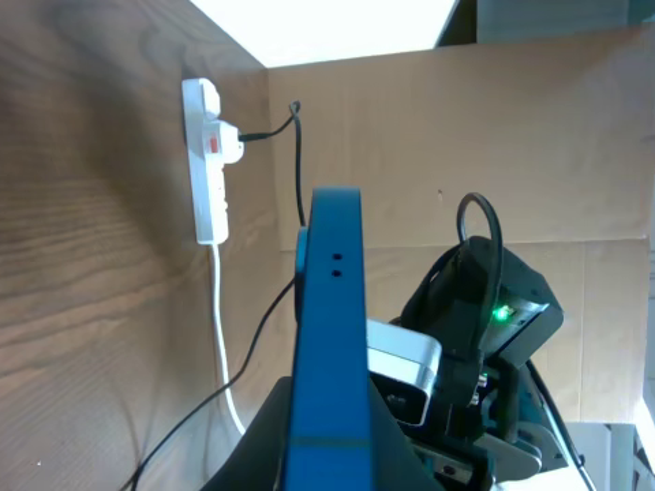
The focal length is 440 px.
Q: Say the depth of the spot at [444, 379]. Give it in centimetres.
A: 18.2 centimetres
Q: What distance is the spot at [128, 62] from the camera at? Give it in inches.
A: 16.3 inches
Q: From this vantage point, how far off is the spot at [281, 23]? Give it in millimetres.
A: 688 millimetres
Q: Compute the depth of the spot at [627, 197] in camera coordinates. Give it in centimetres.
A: 89.3 centimetres
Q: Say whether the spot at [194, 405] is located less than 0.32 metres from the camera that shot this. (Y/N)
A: N
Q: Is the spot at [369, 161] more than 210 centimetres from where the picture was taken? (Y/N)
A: N
